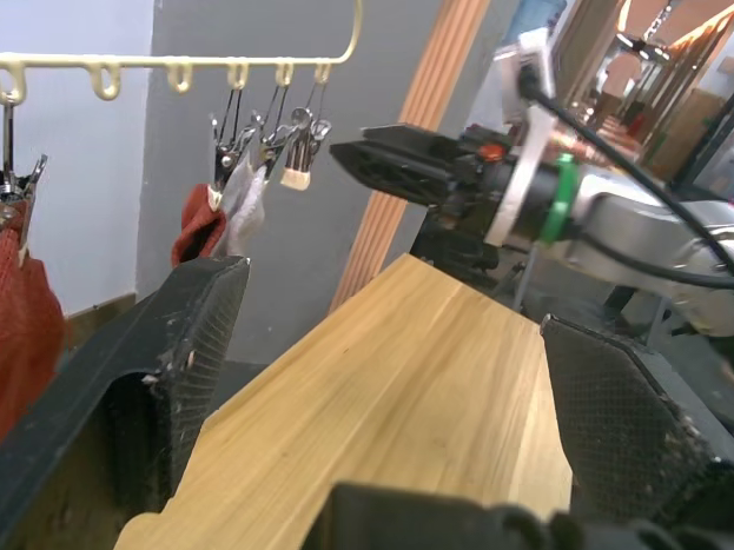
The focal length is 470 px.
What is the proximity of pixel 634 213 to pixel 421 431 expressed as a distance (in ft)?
0.82

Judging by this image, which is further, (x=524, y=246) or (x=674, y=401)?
(x=524, y=246)

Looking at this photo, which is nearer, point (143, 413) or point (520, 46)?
point (143, 413)

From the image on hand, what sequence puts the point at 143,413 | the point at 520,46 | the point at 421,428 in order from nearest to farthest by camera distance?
the point at 143,413 → the point at 520,46 → the point at 421,428

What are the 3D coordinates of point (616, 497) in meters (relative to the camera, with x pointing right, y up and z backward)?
(0.041, -0.036, -0.074)

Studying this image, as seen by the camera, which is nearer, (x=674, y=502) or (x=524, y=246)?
(x=674, y=502)

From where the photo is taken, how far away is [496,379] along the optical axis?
1.543ft

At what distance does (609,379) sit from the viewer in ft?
0.27

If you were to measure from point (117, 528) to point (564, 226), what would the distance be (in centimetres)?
25.6

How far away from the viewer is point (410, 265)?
0.67 meters

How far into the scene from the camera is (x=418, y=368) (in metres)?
0.47

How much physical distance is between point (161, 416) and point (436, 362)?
44.0 cm

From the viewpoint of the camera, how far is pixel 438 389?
45.0cm

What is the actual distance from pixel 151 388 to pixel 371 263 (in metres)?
0.57

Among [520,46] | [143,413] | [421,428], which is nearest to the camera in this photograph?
[143,413]

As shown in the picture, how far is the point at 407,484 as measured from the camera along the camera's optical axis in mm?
360

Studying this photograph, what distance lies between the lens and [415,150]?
275mm

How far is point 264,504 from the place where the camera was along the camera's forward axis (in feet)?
1.08

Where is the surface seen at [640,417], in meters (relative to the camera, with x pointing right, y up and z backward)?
(0.043, -0.023, -0.072)

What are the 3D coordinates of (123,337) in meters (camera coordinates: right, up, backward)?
(-0.035, -0.009, -0.066)

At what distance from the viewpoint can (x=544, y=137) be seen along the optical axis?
253mm

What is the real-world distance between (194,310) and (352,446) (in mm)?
342
